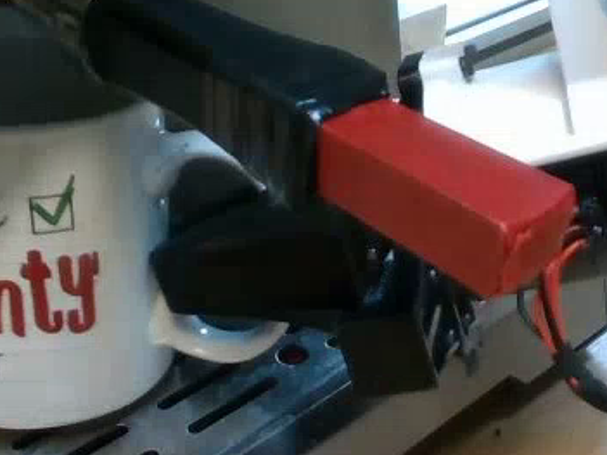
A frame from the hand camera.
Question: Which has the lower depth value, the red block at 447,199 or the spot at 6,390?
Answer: red block at 447,199

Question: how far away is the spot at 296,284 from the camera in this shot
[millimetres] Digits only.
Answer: 284

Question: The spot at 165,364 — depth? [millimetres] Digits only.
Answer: 333

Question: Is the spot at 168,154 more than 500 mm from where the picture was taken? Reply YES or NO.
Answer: NO

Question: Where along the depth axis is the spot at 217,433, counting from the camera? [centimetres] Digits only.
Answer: 32.2

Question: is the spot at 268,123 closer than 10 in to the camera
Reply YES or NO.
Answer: YES

